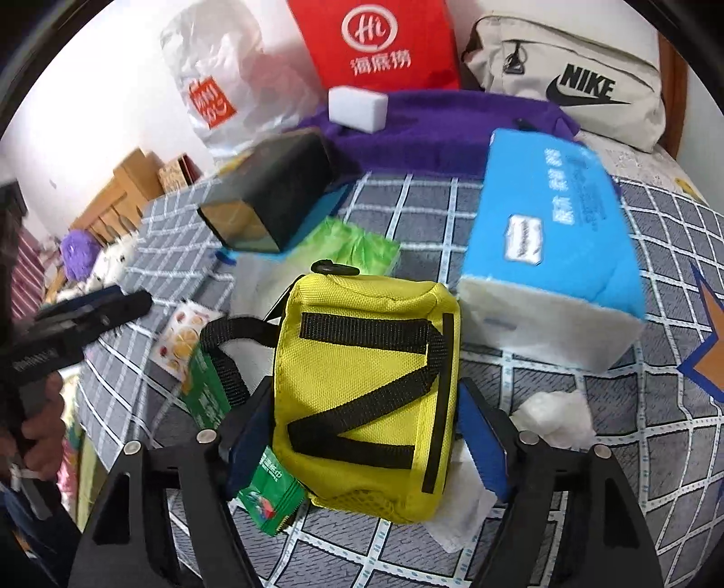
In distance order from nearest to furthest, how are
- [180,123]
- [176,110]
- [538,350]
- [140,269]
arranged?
1. [538,350]
2. [140,269]
3. [176,110]
4. [180,123]

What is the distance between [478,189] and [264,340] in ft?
0.674

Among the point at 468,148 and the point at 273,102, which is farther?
the point at 273,102

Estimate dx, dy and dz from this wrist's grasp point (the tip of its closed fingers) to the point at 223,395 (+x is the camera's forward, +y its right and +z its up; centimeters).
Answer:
(0.6, -8.2, -1.3)

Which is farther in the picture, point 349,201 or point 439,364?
point 349,201

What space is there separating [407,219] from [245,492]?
21.3 cm

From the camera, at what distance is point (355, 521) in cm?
10.6

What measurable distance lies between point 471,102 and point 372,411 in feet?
1.342

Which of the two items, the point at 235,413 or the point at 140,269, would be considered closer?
the point at 235,413

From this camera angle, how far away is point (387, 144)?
0.732ft

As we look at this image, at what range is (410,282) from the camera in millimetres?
109

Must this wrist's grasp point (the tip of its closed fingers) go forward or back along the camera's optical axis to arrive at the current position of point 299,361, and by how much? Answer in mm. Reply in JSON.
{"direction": "back", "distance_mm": 27}

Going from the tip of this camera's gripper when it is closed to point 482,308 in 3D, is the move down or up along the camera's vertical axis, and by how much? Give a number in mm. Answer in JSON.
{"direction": "up", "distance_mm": 36}

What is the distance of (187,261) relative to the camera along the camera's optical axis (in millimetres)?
264

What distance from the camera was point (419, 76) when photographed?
31.0 cm

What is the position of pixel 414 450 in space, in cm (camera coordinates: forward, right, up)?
(9.4, 1.8, -5.4)

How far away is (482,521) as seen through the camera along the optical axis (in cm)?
9.0

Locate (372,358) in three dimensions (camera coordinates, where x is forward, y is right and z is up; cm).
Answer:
(10.2, 0.2, -1.9)

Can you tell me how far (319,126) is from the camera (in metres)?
0.328

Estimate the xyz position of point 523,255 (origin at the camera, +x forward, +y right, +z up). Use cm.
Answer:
(9.6, 6.1, 2.1)

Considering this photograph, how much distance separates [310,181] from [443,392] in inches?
8.45

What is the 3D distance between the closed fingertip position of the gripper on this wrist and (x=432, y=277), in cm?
8.1

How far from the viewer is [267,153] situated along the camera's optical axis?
8.53 inches

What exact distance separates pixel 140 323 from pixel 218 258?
4.69 inches

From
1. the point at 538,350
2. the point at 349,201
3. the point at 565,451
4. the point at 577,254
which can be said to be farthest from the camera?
the point at 349,201

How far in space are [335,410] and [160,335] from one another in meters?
0.193

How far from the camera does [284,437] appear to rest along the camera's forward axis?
96 millimetres
